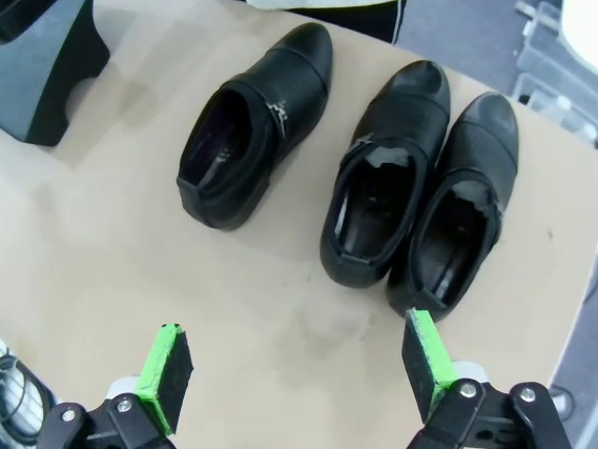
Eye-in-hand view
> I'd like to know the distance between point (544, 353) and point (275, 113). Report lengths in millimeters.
about 384 millimeters
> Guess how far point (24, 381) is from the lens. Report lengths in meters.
about 0.541 meters
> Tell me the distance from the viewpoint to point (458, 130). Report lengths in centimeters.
about 36.3 centimeters
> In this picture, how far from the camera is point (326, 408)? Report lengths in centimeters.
about 36.0 centimeters
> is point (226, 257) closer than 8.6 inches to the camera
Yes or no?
no
